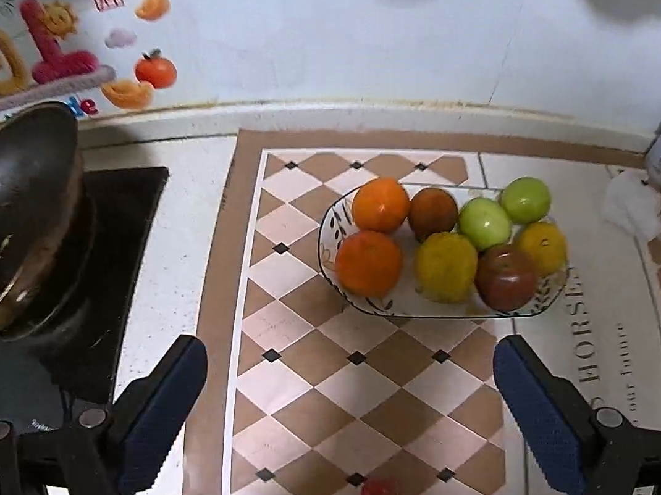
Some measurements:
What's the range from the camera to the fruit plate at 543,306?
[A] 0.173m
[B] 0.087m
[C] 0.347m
C

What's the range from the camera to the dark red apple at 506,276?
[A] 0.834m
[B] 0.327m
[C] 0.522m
B

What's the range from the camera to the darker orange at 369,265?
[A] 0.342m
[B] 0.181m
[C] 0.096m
A

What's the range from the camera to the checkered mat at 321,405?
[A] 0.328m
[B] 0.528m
A

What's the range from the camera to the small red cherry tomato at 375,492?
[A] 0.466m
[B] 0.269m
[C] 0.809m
B

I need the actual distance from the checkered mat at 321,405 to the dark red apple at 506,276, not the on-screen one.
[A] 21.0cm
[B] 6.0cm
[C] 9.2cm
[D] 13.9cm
A

